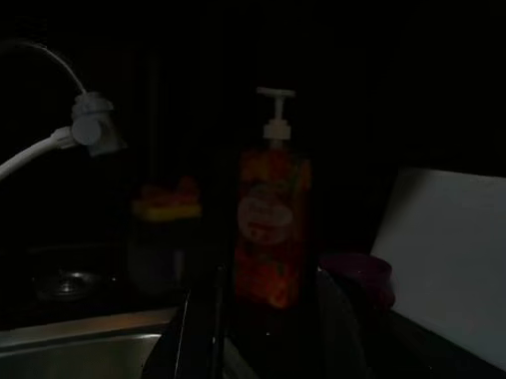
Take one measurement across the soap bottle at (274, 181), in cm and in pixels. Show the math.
Real span ≈ 26.4 cm
Edges: (266, 302), (281, 90)
Apparent span = √((281 − 266)² + (302 − 90)²) = 213 px
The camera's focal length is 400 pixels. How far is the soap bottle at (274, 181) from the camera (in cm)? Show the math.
Depth = focal length × real span / apparent span = 400 × 26.4 / 213 = 49.6 cm
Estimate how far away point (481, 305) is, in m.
0.452
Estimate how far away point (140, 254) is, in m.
0.536
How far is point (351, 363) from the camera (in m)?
0.078
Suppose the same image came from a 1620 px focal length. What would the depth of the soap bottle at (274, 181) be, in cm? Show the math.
Depth = focal length × real span / apparent span = 1620 × 26.4 / 213 = 200.8 cm
